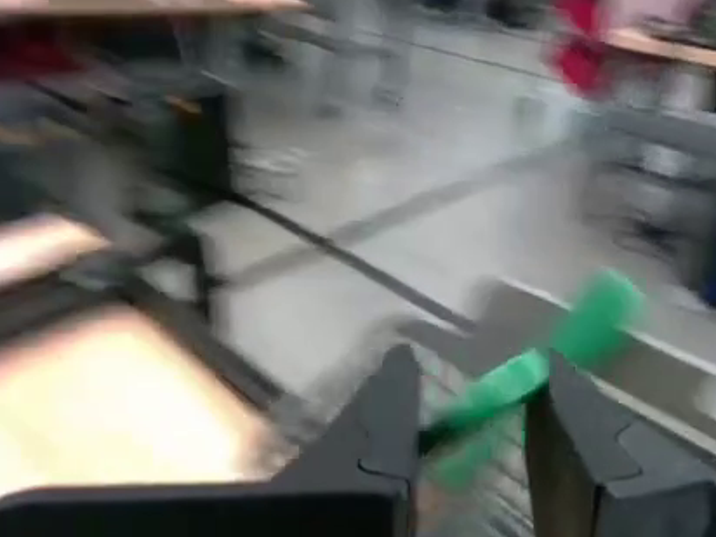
the spot at (464, 174) distance from viewpoint:
2.77 m.
farther one between the spot at (278, 79) and the spot at (270, 292):
The spot at (278, 79).
the spot at (358, 193) z distance from camera:
2.51 m.
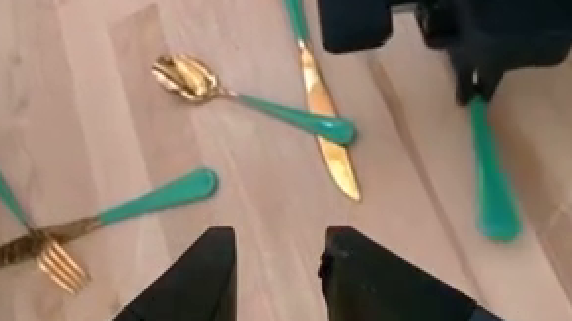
the spoon located at (249, 101) distance from viewpoint:
0.48 m.
farther one between the spot at (468, 105) and the fork located at (58, 260):
The fork located at (58, 260).
the spot at (95, 34) z distance from camera:
0.55 m.
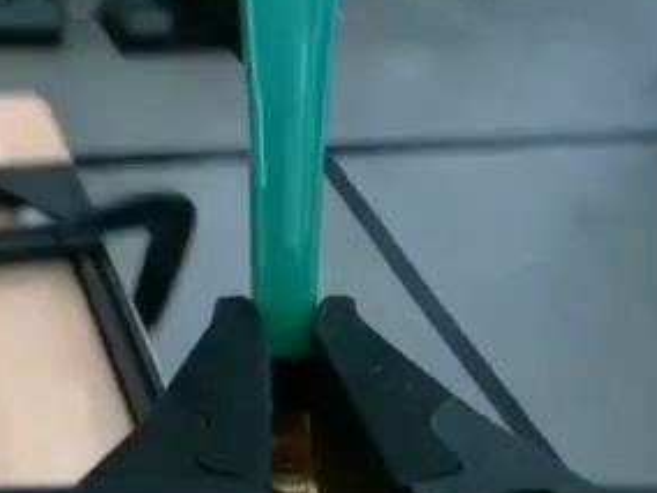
the spot at (380, 376) distance from viewpoint:
0.08 m.
farther one between the spot at (336, 177) and the teal handle located at (285, 299):
The spot at (336, 177).
the spot at (21, 172) z distance from camera:
0.49 m.
